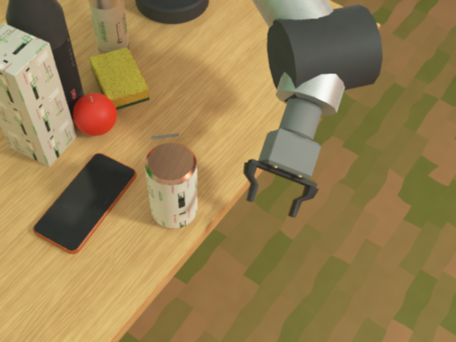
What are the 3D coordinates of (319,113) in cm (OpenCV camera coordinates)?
(11.5, -7.2, 72.5)

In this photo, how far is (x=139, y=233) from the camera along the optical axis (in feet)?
2.65

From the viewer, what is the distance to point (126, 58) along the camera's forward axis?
95.7 cm

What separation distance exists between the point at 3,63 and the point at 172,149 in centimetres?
23.3

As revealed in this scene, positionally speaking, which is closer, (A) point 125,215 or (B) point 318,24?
(B) point 318,24

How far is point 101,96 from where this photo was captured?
0.87 m

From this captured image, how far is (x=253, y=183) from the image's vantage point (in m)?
0.71

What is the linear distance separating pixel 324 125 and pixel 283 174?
120.9cm

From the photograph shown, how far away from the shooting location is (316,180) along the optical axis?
1.77 m

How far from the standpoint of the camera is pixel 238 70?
0.99m

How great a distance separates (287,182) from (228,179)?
91.5 cm

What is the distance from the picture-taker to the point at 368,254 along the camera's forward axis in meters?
1.63

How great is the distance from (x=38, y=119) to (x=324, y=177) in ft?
3.75

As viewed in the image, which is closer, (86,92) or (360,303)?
(86,92)

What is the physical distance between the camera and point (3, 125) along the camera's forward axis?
0.83m

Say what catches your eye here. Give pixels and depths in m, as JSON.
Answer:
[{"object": "sponge", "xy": [120, 78], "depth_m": 0.932}, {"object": "box", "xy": [32, 97], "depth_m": 0.751}]

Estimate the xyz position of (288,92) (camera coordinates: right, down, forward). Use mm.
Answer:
(75, -98, 715)

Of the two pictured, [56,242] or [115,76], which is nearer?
[56,242]
